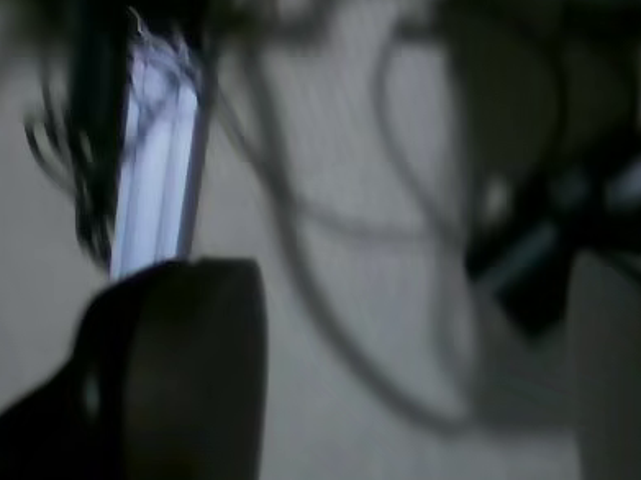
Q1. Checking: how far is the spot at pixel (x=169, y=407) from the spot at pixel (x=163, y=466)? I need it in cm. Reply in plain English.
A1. 0.6 cm

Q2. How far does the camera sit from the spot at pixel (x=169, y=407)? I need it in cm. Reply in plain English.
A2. Roughly 8.3 cm.

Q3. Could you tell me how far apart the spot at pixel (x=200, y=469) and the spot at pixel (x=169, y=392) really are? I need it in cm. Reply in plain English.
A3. Somewhere around 0.9 cm.

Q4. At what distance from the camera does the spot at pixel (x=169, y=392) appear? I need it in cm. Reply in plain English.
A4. 8.3 cm.

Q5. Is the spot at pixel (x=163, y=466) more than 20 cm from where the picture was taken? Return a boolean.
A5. false

